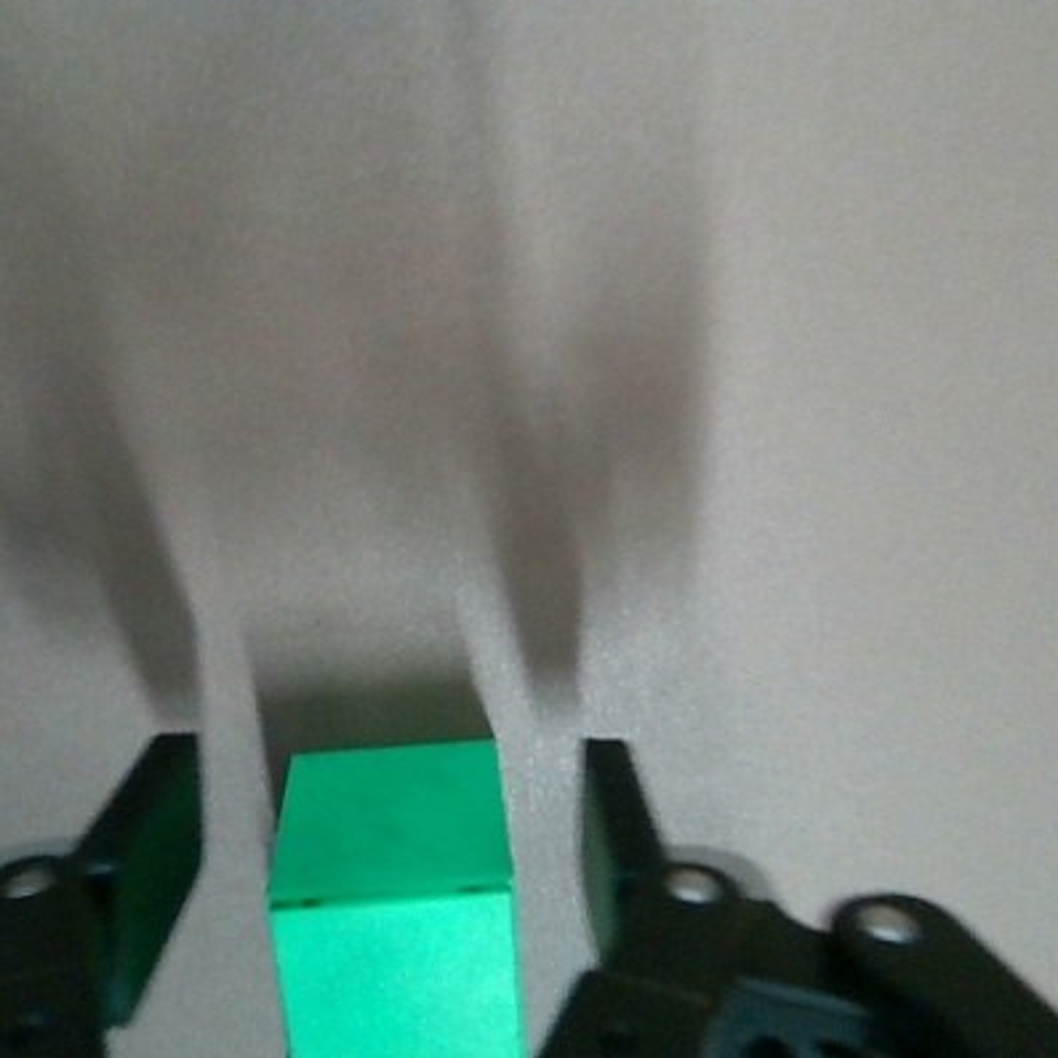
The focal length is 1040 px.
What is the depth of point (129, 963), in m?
0.123
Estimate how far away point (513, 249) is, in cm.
14.6
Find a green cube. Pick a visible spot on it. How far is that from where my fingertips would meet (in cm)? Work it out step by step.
Where the fingertips would meet: pixel (390, 830), depth ≈ 16.4 cm
Green cube: pixel (390, 912), depth ≈ 13.4 cm
Forward = object depth − fingertip depth = 13.4 − 16.4 = -3.0 cm
Right of the fingertips ≈ 0.2 cm
Down from the fingertips ≈ -0.1 cm
Distance = √(forward² + right² + down²) = √((-3.0)² + 0.2² + (-0.1)²) = 3.0 cm
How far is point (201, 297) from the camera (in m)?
0.148
